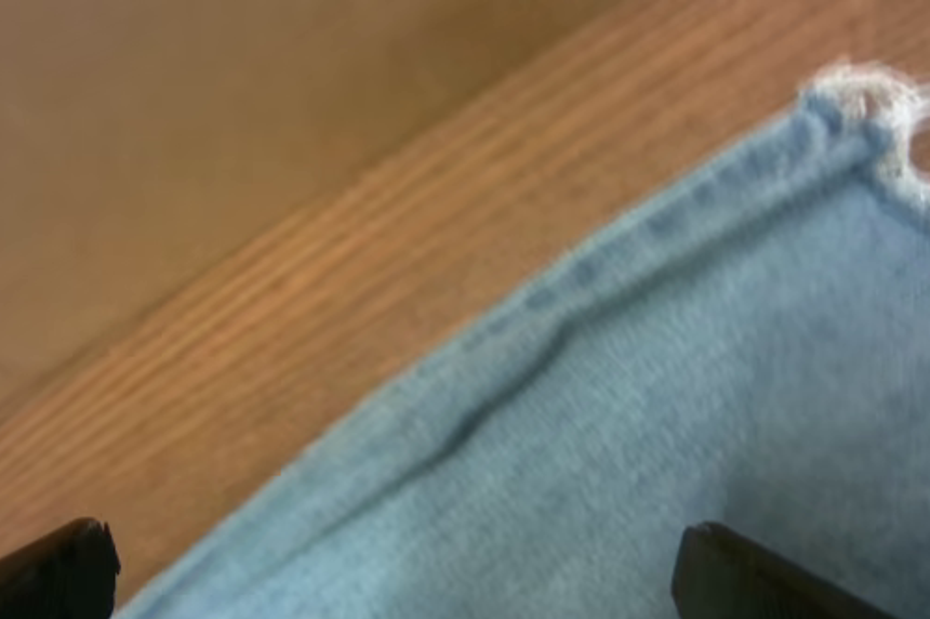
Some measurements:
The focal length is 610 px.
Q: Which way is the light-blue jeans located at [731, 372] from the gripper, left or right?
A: right
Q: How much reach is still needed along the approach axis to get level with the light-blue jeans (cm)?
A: 7.2cm
